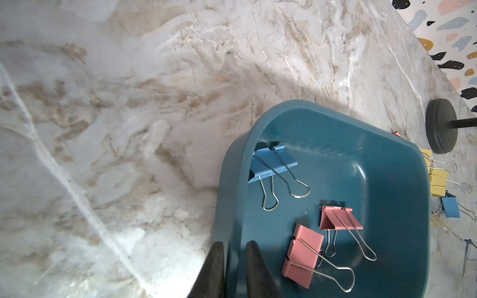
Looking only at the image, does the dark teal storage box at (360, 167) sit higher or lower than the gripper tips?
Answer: In the image, the dark teal storage box at (360, 167) appears higher than the gripper tips.
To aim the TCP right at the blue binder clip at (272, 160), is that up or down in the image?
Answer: The gripper should go up.
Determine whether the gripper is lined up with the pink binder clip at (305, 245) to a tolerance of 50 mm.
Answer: Nope
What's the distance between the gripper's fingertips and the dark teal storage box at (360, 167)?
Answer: My estimate: 217 mm.
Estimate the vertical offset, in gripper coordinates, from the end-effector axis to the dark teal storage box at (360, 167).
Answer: Go 30 mm down.
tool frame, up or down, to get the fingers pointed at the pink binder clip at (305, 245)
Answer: Move down.
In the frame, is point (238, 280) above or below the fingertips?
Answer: In the frame, point (238, 280) is below the fingertips.
